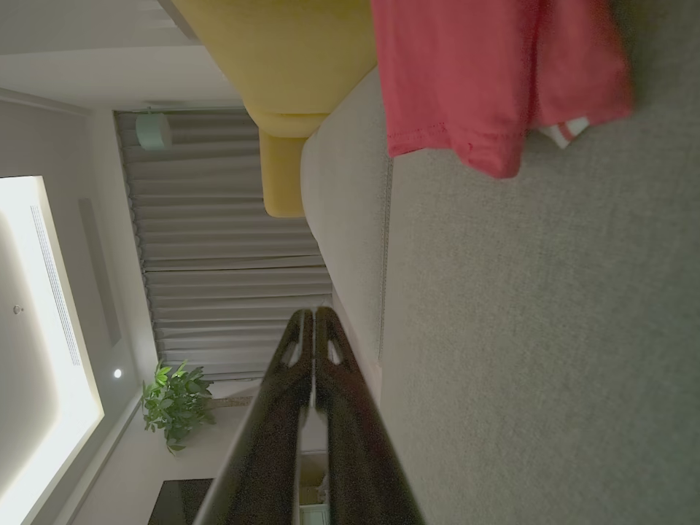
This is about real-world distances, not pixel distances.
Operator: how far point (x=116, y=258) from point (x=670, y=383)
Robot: Around 13.5 ft
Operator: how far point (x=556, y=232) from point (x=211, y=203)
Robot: Around 12.5 ft
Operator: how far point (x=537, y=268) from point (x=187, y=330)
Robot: Around 14.0 ft
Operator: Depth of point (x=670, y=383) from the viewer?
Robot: Around 0.4 ft
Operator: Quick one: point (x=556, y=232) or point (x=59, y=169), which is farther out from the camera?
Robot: Point (x=59, y=169)
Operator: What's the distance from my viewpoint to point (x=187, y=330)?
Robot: Around 12.7 ft
